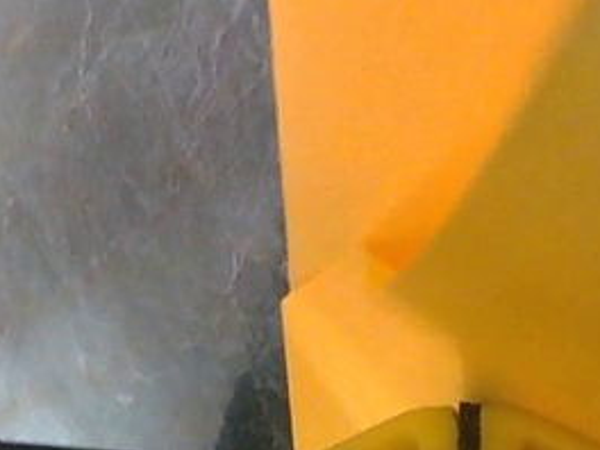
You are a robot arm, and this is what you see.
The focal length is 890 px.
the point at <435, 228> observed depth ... 9.0cm.
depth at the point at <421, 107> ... 8.7cm.
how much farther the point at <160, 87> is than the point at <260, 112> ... 2.6cm.
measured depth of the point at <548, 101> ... 7.1cm.
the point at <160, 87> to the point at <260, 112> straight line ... 3.2cm.
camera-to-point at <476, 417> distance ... 8.7cm.
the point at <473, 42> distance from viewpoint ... 7.8cm.
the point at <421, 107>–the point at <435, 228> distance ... 1.2cm.
